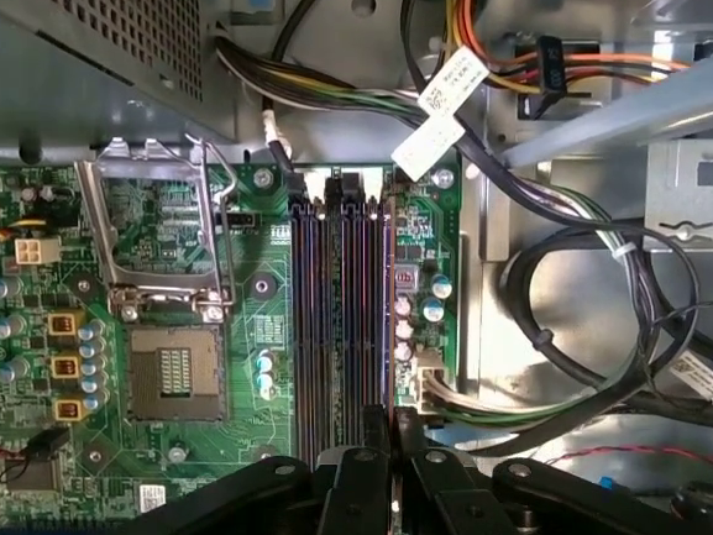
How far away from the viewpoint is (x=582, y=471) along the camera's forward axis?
220mm

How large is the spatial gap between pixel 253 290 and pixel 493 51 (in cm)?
13.5

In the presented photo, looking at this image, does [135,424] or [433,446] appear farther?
[135,424]

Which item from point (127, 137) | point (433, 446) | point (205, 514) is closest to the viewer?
point (205, 514)

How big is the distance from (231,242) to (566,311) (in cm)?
14.8

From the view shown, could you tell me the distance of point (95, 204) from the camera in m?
0.177

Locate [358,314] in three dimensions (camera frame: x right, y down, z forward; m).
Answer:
(0.001, 0.019, 0.198)

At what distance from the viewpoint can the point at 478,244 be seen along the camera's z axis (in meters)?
0.207

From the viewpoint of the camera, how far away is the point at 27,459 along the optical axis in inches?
7.76

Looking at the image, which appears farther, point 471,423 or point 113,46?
point 471,423

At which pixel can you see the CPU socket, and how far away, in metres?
[176,372], 0.206 metres

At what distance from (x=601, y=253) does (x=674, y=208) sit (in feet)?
0.198

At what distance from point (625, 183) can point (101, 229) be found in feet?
0.684

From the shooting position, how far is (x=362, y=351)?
0.200 metres

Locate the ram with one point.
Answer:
(389, 328)

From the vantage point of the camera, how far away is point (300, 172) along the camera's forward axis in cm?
18.1

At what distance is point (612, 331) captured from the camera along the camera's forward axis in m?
0.215

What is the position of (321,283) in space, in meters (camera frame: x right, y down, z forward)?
(-0.014, 0.006, 0.197)

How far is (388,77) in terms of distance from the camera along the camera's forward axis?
20.2 centimetres
